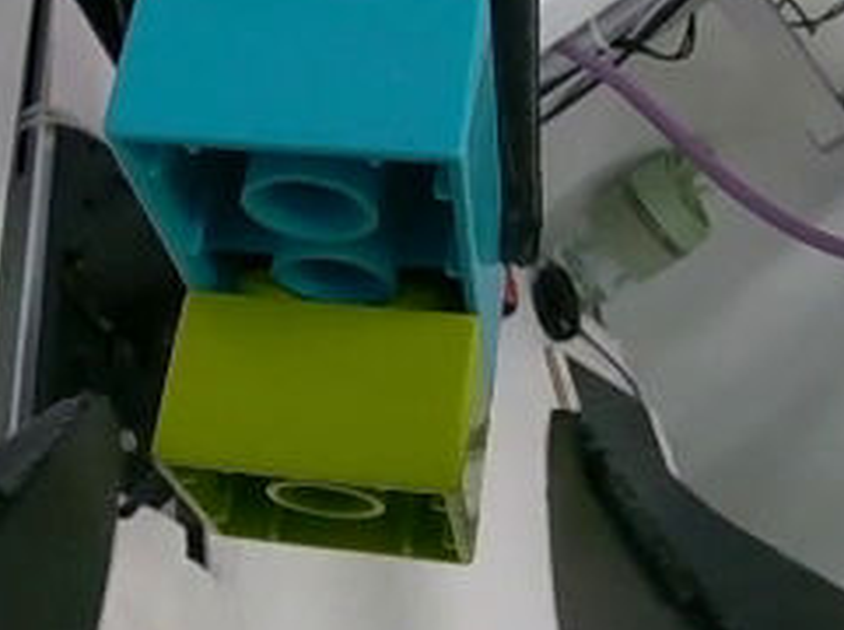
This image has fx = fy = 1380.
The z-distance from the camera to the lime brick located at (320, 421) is 5.2 inches.
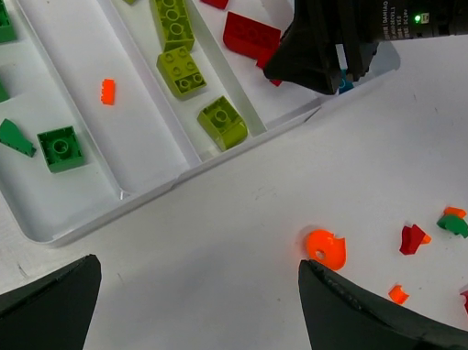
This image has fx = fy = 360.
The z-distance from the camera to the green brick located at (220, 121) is 14.3 inches.
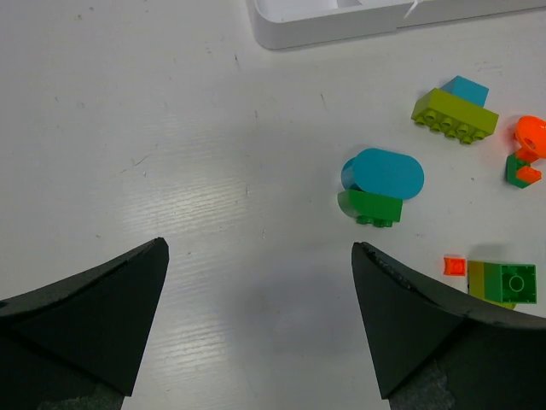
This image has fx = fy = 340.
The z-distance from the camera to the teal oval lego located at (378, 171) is 10.9 inches.
